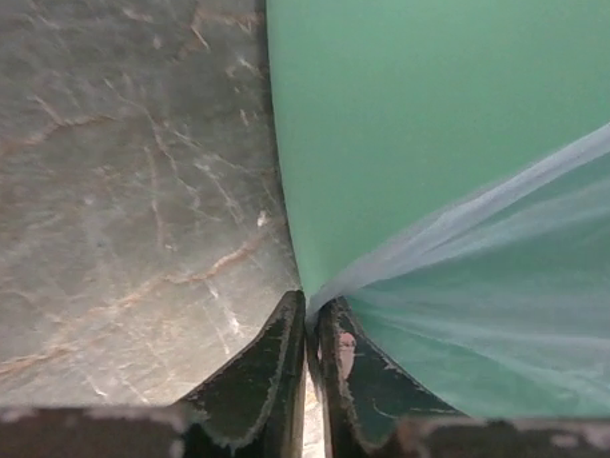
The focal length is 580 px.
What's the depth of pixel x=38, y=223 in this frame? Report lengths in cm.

14.6 cm

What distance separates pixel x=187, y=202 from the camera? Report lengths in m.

0.167 m

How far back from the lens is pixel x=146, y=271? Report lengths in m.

0.166 m

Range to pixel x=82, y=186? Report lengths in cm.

15.0 cm

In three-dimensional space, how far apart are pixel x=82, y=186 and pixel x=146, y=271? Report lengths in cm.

3.1 cm

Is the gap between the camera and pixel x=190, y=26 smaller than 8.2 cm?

no

